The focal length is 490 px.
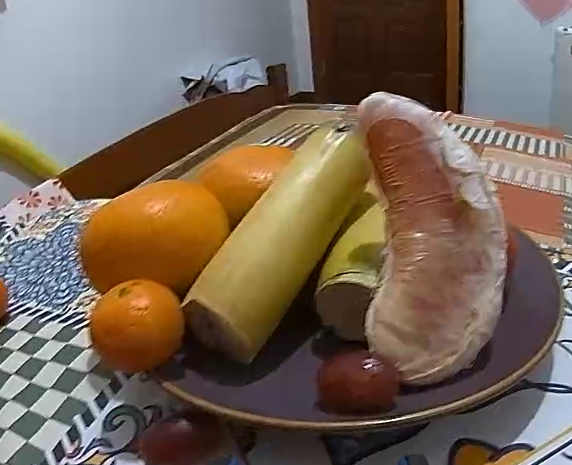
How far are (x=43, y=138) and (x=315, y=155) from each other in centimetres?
144.3

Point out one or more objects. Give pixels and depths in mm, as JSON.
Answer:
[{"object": "plastic-wrapped pomelo segment", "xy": [439, 253], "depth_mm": 162}, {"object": "long yellow stalk", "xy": [284, 245], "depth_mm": 182}, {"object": "dark plate", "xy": [535, 332], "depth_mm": 163}, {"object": "small dark red fruit", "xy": [357, 380], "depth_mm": 142}]

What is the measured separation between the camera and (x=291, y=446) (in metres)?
0.156

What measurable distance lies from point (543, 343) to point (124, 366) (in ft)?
0.477

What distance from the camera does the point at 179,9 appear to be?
188.4cm

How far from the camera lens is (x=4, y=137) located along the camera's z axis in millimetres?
1227

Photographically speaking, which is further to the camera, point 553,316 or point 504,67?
point 504,67

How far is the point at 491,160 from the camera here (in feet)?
3.010

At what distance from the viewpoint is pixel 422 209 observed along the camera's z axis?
166 millimetres

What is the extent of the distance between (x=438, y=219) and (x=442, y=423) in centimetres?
7.2

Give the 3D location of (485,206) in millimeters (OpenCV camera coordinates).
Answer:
(68, -11, 162)

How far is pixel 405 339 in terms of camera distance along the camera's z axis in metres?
0.155

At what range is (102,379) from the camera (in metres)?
0.201

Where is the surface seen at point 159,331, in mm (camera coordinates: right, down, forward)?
(-42, 31, 155)

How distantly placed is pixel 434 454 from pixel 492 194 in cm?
9.3

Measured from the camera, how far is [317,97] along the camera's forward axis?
2.932 m

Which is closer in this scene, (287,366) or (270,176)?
(287,366)

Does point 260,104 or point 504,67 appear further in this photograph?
point 504,67
